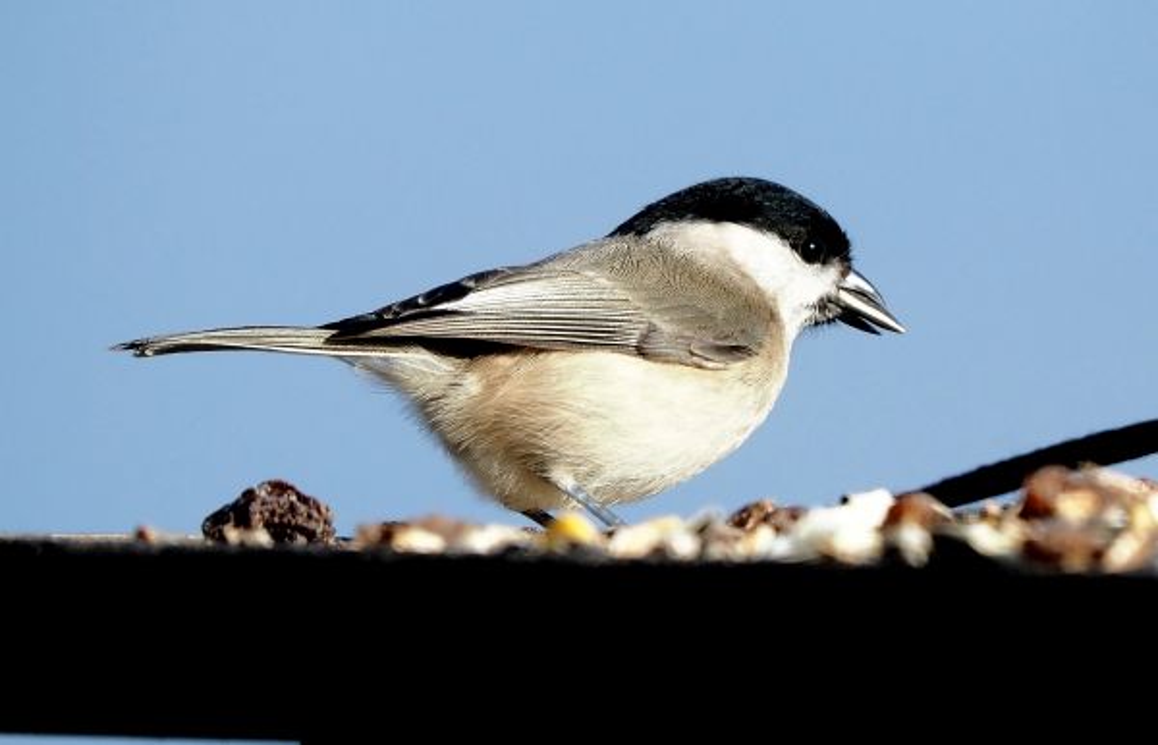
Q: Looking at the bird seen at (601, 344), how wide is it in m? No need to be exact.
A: 0.04 m.
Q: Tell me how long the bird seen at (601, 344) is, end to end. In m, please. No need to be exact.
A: 0.11 m.
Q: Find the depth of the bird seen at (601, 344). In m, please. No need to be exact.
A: 0.37 m.
